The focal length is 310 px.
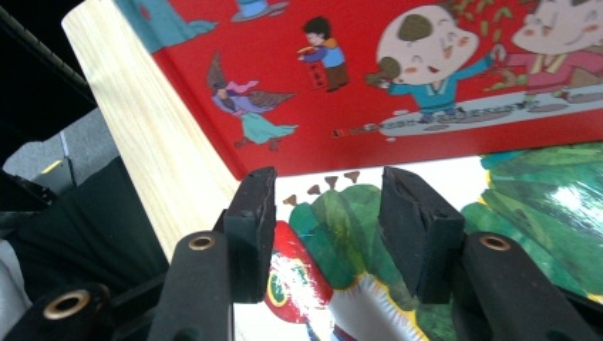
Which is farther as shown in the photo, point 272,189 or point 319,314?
point 319,314

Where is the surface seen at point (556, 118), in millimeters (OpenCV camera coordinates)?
(89, -18, 107)

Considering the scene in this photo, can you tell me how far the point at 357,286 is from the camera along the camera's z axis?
114 millimetres

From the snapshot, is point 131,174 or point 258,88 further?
point 131,174

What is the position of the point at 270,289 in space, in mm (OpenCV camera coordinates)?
(-12, 48, 124)

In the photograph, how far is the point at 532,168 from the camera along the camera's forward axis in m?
0.113

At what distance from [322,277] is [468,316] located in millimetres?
64

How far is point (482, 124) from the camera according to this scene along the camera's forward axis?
0.371ft

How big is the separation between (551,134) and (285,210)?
106mm

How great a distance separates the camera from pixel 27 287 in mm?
231

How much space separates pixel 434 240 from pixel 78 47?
0.409 metres

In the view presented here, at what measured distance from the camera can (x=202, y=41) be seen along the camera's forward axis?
10.8 cm

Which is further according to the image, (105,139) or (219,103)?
(105,139)

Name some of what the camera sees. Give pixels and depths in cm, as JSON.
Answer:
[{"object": "red book", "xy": [397, 70], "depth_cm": 10.5}]

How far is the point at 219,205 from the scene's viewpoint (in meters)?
0.168

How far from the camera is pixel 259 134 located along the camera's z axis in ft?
0.435

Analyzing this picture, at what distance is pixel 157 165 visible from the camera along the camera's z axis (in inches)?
7.86

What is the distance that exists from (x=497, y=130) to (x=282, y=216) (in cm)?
9.2
